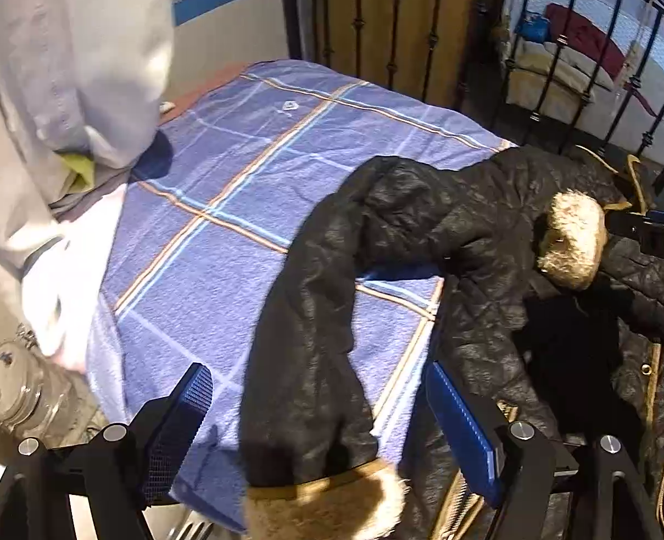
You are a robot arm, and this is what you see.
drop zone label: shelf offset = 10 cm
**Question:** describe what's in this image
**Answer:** A gripper with two blue-padded fingers is over a black jacket with fuzzy tan trim, which lies on a blue covered surface with metal bars behind it.

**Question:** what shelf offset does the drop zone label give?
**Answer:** 10 cm

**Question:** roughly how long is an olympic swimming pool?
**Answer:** 50 meters

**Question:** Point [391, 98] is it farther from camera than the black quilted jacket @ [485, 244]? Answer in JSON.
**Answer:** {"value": true}

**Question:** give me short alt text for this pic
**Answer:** Dark coat with fluffy cuffs laid out in front of a robot gripper.

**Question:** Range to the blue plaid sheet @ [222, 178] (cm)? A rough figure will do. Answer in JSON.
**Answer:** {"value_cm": 45}

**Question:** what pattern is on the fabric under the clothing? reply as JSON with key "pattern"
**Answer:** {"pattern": "plaid"}

